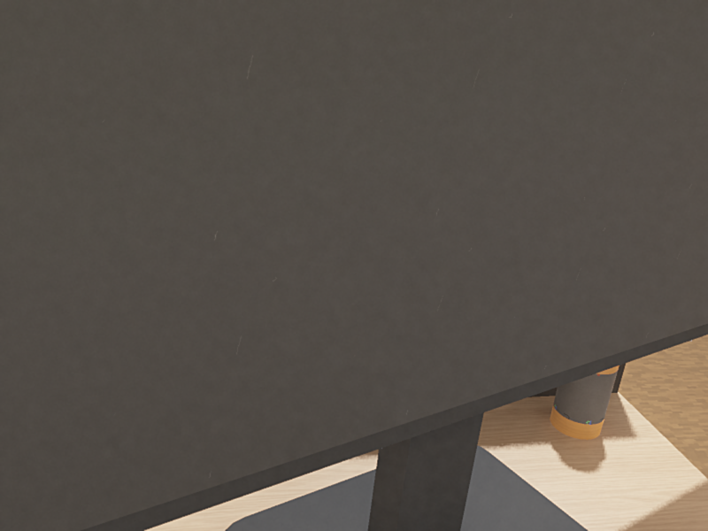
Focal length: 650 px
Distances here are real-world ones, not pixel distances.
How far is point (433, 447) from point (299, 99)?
0.218 m

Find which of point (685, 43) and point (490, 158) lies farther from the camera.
point (685, 43)

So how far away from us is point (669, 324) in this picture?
0.450 m

